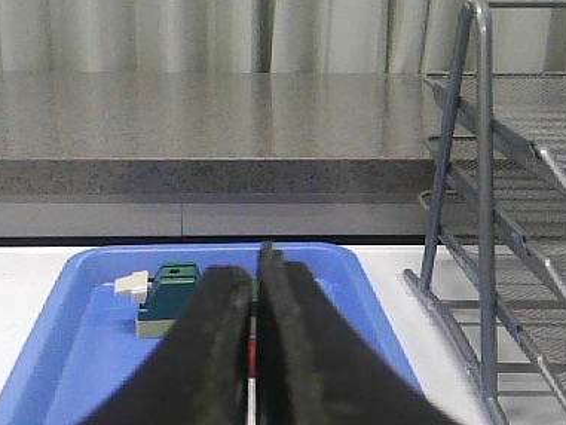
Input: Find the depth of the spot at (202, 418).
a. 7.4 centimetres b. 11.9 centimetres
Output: a
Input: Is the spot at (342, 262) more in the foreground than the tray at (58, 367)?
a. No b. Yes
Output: a
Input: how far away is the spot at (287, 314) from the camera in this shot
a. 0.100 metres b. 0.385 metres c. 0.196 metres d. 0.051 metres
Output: a
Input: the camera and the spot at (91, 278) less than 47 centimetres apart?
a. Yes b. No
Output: b
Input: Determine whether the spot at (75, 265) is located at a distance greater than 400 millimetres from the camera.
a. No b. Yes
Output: b
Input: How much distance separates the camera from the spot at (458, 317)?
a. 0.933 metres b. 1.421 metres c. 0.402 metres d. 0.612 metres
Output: d
